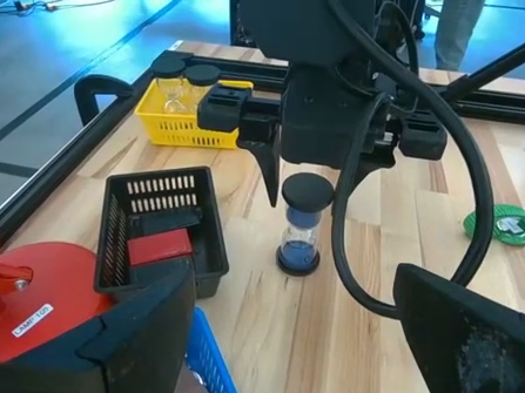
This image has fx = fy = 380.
If the robot kept only the right half of the image, would the red block seen at (x=166, y=245) still be visible? -> No.
The red block seen at (x=166, y=245) sits toward which compass direction, east or west, if this photo was taken with the camera level and looking north? -> West.
